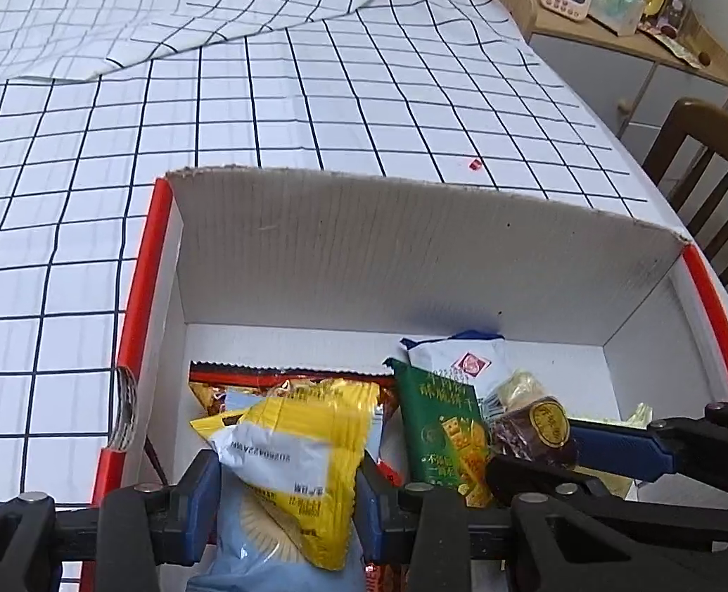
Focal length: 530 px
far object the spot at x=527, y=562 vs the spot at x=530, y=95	spot at x=530, y=95
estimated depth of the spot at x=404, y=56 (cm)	55
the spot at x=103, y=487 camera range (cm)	13
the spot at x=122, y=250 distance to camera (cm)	31
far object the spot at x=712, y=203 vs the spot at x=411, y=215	spot at x=712, y=203
